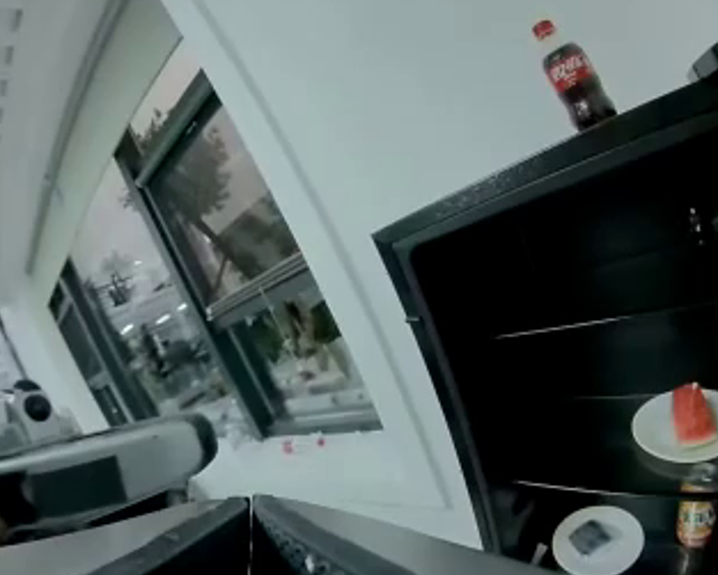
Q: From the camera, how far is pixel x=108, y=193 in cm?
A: 156.7
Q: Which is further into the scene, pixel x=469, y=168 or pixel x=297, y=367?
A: pixel x=297, y=367
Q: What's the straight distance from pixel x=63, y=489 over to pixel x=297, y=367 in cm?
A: 144.9
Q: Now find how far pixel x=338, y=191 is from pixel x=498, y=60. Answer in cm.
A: 41.4
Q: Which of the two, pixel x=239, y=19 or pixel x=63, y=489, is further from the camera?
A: pixel x=239, y=19
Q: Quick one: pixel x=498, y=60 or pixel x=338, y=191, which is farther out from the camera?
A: pixel x=338, y=191
